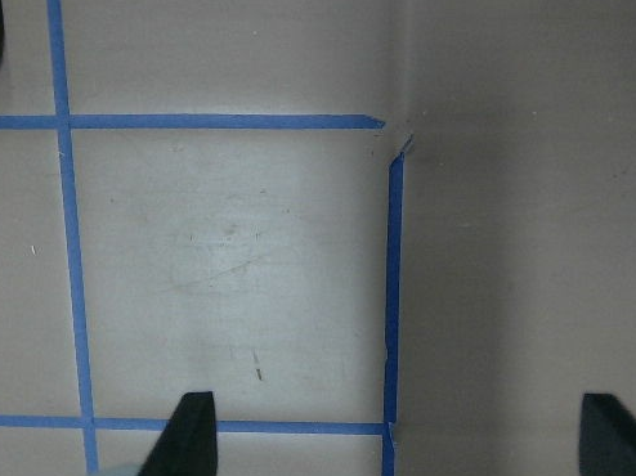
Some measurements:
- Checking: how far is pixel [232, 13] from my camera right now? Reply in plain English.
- In camera coordinates, pixel [232, 13] has a depth of 40.8 cm.
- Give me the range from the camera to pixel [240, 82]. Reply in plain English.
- Measured from the camera, pixel [240, 82] is 42.1 cm away.
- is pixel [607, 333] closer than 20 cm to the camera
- No
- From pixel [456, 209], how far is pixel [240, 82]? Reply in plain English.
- The segment joining pixel [456, 209] and pixel [240, 82] has a length of 17.9 cm.
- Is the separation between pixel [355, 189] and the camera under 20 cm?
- No
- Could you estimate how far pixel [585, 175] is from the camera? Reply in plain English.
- The distance from the camera to pixel [585, 175] is 42.4 cm.
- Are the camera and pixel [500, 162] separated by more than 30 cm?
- Yes
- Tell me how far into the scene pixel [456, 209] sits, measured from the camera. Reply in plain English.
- Pixel [456, 209] sits 43.6 cm from the camera.
